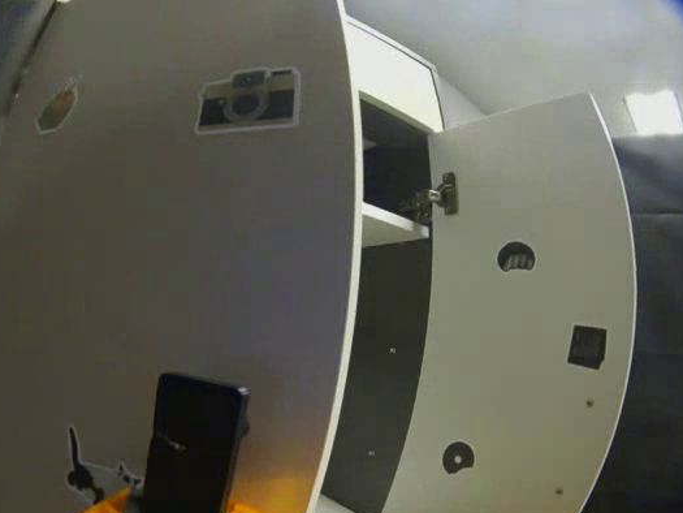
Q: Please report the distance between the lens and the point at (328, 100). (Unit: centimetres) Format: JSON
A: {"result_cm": 16.3}
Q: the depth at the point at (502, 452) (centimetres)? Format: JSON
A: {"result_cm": 38.4}
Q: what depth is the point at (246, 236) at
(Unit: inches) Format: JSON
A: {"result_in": 6.0}
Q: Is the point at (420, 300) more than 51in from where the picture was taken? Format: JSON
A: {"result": false}
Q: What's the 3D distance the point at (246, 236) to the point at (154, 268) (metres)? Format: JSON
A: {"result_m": 0.043}
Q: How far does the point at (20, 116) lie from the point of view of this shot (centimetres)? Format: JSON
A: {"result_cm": 22.4}
